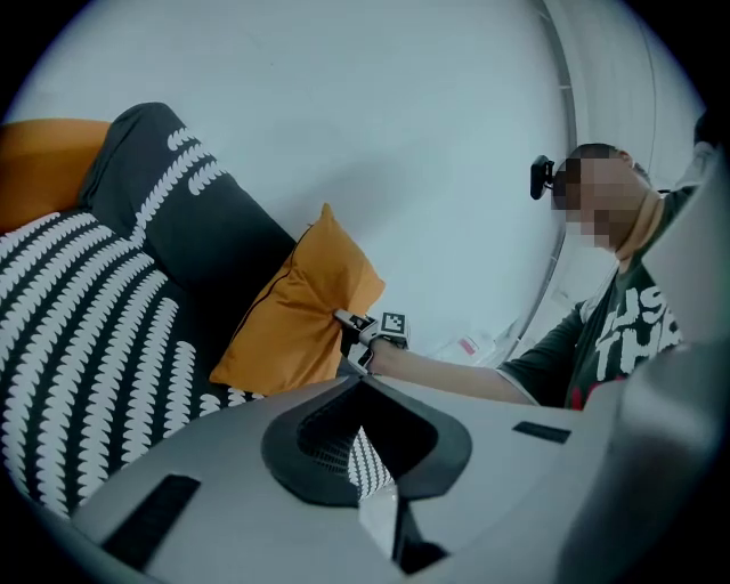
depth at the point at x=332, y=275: 41.7 cm
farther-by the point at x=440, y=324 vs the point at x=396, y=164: 61.2 cm
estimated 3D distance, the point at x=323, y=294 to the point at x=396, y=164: 43.9 cm
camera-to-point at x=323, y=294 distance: 42.0 cm
